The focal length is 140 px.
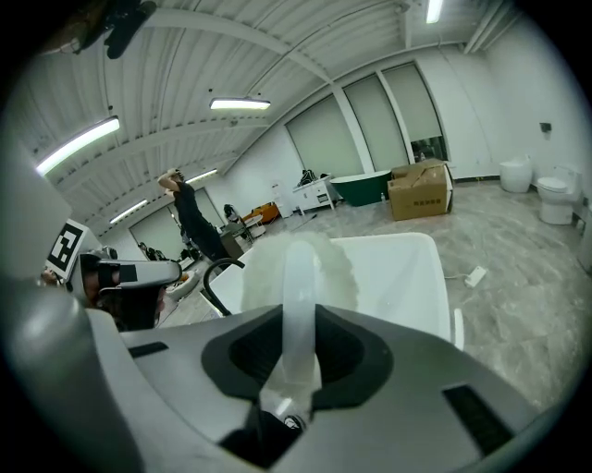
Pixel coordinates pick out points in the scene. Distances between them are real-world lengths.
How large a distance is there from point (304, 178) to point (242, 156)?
292.9 centimetres

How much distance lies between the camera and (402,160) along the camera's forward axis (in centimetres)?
233.9

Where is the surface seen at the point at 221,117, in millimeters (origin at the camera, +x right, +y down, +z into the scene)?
(-1599, -2433, 2129)

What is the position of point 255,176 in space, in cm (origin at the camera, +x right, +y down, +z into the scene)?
(-160.6, -218.0, 477.4)

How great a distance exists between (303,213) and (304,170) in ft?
3.876

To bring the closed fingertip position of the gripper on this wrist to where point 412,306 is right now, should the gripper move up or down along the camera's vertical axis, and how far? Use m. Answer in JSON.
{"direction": "down", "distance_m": 0.287}

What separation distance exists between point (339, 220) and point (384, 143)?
197.2 cm

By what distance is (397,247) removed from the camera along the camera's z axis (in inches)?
25.19

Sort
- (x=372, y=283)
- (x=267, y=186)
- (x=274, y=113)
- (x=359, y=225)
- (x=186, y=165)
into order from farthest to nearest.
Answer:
(x=267, y=186) > (x=186, y=165) > (x=274, y=113) > (x=359, y=225) > (x=372, y=283)

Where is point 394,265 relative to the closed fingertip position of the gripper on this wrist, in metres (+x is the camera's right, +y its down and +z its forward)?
(0.526, 0.108, 0.565)

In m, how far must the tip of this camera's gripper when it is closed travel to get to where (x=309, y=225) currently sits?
2.873

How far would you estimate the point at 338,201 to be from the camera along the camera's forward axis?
3.419 m

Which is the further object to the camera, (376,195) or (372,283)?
(376,195)

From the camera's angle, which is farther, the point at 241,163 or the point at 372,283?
the point at 241,163

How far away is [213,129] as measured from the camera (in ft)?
6.870

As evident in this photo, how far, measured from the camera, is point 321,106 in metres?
2.556

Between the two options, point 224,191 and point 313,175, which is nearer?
point 313,175

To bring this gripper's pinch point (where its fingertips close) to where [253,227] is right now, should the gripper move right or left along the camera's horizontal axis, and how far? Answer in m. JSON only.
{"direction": "left", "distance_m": 1.365}

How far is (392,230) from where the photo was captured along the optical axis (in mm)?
1570

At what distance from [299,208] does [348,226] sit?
7.625ft

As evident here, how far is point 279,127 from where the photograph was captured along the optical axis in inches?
129.85

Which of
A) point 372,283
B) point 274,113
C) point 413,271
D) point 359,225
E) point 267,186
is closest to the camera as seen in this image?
point 413,271

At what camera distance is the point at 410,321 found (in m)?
0.496

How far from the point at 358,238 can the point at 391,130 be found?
2.998m

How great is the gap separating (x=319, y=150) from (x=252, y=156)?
2.504 meters

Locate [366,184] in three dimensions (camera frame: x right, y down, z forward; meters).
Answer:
(1.237, -0.959, 2.345)

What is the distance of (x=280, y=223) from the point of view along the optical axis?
4.213 metres
